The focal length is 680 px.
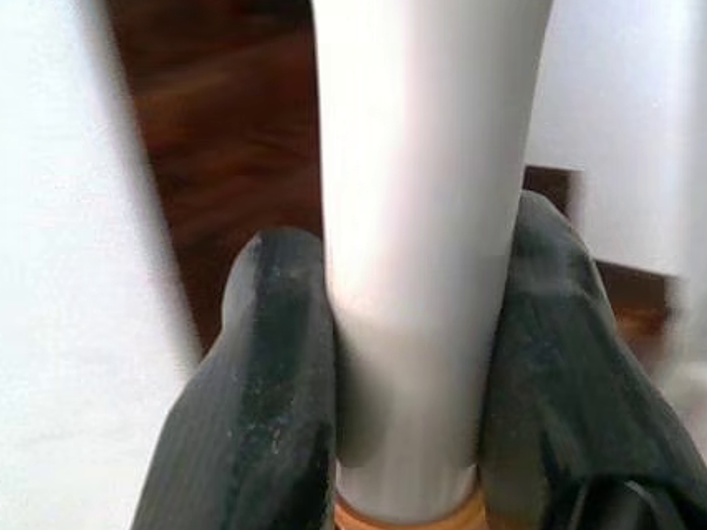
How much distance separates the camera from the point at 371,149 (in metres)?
0.06

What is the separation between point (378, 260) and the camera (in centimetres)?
6.8

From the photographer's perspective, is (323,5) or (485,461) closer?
(323,5)

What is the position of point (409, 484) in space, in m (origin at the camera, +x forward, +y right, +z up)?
(0.086, 0.007, -0.028)

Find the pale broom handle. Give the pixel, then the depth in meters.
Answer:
(421, 163), 0.061 meters

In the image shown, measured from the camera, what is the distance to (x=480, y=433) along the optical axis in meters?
0.08

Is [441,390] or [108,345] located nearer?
[441,390]

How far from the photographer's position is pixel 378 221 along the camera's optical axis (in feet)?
0.21

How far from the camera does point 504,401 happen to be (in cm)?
7.3

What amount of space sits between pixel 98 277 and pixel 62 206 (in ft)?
0.15

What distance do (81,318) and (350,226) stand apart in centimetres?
34.8

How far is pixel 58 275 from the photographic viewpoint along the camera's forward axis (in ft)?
1.19

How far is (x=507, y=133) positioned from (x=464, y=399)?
0.03m

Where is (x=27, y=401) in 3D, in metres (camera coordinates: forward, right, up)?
(0.366, -0.177, -0.074)

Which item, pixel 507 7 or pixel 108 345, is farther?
pixel 108 345

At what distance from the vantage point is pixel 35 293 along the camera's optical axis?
356 millimetres

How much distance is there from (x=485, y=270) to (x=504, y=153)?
0.041 ft

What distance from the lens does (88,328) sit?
1.258 feet
